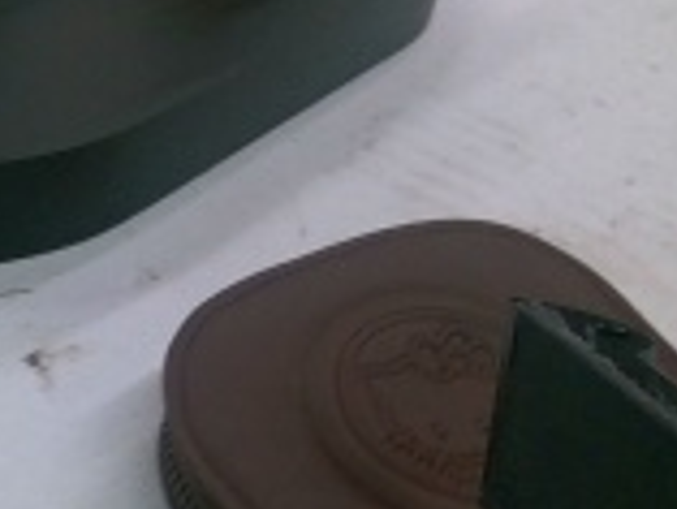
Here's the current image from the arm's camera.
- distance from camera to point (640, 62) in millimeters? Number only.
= 380
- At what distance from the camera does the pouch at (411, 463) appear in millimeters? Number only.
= 169
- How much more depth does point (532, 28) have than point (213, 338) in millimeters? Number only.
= 202
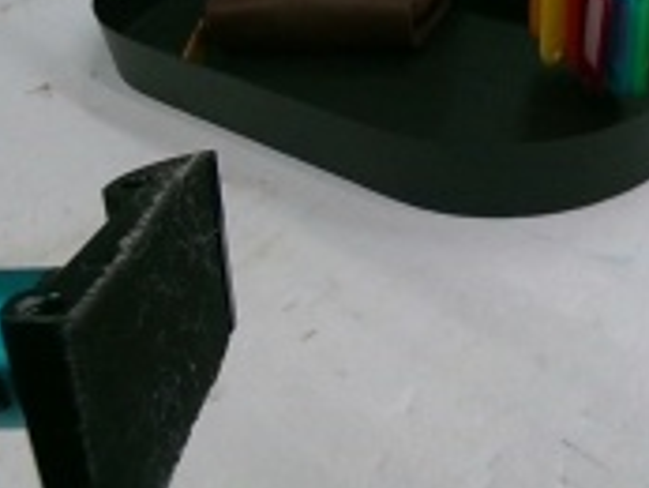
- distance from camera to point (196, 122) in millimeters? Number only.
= 355
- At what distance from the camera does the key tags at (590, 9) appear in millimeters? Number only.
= 287
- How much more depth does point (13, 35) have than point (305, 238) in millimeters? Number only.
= 174
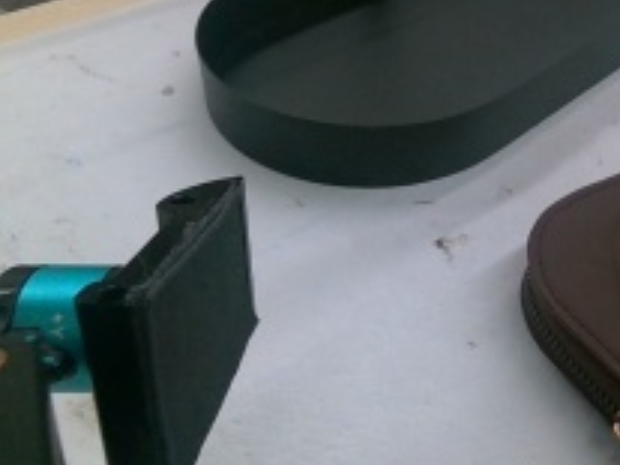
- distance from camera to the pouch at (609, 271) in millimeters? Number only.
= 186
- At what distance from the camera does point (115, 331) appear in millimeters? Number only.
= 76
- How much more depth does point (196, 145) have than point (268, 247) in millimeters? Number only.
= 46
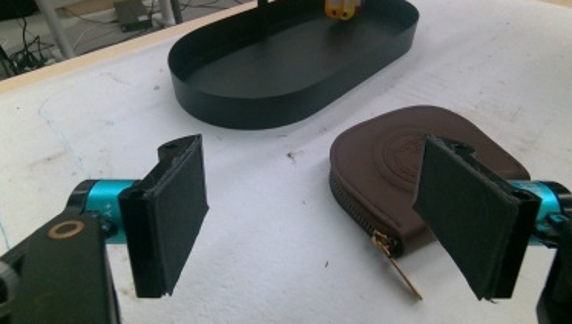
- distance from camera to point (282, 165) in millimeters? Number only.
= 238
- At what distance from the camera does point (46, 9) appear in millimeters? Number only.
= 1408
